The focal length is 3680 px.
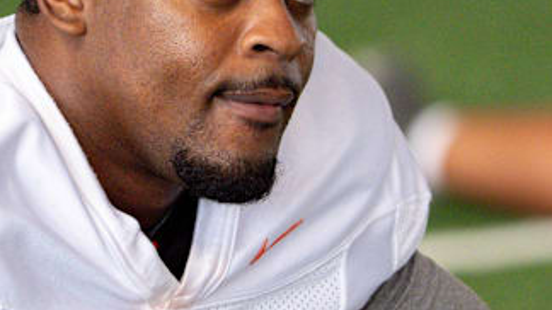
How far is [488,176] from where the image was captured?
22.6 feet

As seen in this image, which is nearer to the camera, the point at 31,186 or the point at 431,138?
the point at 31,186

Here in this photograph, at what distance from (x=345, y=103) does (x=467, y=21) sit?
560 centimetres

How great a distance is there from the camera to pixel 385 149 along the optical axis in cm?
364

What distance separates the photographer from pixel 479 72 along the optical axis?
27.8ft

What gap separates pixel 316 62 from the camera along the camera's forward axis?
3.66 m

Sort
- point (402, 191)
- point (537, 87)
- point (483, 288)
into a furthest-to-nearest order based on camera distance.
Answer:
1. point (537, 87)
2. point (483, 288)
3. point (402, 191)

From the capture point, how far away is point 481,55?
870 cm

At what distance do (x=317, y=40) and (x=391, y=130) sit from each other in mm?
117

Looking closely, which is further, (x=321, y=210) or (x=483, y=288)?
(x=483, y=288)

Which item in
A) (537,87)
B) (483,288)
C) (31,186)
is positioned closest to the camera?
(31,186)

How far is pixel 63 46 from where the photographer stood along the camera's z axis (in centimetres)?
333

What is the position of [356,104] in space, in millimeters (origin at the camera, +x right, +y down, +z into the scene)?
(80, -50, 3641)

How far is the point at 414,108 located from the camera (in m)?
7.23

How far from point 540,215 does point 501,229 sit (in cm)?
14

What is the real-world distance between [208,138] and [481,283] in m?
3.03

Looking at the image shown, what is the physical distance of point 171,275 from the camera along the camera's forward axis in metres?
3.32

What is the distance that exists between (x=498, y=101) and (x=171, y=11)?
490 cm

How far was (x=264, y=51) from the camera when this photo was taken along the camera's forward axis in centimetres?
321

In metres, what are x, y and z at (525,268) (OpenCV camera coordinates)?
(0.44, 0.20, 6.41)

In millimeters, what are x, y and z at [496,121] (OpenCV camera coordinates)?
(427, -64, 7114)

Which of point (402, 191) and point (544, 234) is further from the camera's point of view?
point (544, 234)

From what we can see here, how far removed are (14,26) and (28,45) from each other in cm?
8
